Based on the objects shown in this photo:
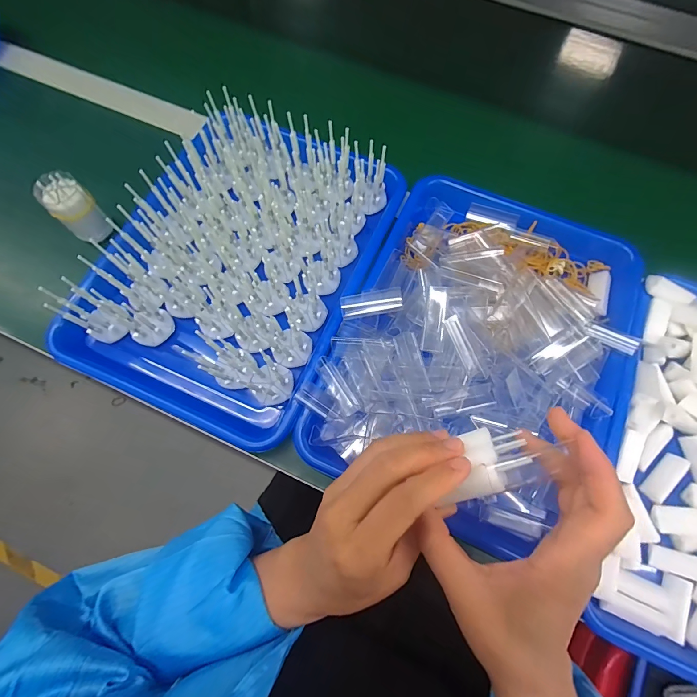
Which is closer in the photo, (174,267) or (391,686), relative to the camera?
(391,686)

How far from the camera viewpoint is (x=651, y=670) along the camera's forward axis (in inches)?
17.96

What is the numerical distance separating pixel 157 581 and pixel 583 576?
28.2 cm

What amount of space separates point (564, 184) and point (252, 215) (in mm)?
1373

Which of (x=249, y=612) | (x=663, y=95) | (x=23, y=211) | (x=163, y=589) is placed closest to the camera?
(x=249, y=612)

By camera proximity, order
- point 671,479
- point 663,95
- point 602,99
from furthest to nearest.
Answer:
point 602,99, point 663,95, point 671,479

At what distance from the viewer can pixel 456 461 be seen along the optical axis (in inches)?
7.59

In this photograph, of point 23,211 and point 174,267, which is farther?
point 23,211

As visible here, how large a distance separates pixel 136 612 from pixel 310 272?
309 millimetres

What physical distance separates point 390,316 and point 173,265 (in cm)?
23.0

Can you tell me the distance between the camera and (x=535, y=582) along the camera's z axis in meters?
0.172

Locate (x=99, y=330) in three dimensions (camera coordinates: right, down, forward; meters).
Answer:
(-0.239, -0.017, 0.348)

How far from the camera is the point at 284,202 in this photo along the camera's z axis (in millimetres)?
395

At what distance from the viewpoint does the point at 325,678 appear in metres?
0.243

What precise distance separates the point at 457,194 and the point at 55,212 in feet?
1.325

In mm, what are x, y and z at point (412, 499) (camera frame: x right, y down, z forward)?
(33, 78, 180)

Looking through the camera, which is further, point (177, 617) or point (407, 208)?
point (407, 208)

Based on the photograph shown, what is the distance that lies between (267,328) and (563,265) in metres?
0.309

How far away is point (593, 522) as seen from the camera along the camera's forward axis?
0.167 m

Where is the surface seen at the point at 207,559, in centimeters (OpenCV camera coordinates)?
(-10.2, 15.3, 25.7)

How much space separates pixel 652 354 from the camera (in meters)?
0.332

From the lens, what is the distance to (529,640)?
6.71 inches

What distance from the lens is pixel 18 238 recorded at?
0.443m
